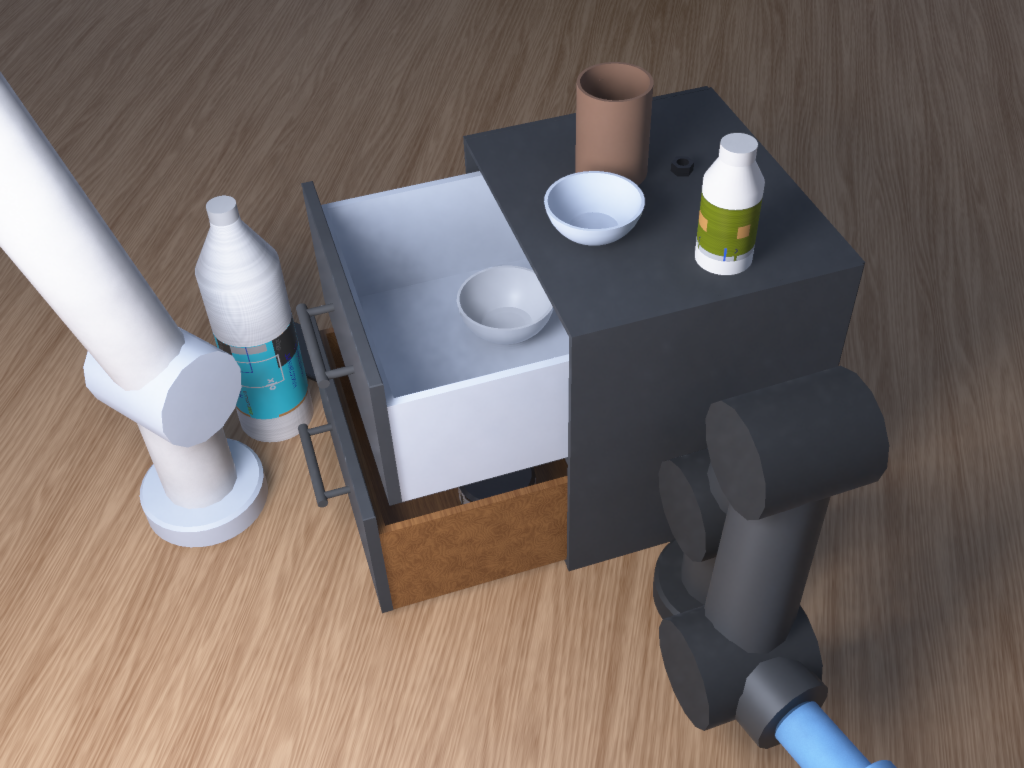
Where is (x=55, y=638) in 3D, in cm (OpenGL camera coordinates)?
(-46.4, -25.9, -112.1)

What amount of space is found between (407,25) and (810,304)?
49.18 inches

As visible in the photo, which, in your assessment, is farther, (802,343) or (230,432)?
(230,432)

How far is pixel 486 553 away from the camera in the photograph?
111.0 cm

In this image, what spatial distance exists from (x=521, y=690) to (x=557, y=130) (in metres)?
0.56

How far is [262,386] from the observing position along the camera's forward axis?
1232 millimetres

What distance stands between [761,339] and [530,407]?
219mm

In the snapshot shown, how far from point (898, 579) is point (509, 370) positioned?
494 mm

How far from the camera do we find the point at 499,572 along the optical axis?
1141mm

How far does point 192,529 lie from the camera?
117.1 cm

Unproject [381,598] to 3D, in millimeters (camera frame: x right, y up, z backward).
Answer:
(-130, -214, -1103)

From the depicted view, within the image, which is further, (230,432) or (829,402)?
(230,432)

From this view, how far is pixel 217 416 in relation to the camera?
43.54 inches

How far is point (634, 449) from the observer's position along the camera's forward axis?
105.1 centimetres

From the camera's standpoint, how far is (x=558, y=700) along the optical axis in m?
1.06

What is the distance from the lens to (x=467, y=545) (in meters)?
1.09

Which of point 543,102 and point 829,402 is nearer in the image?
point 829,402
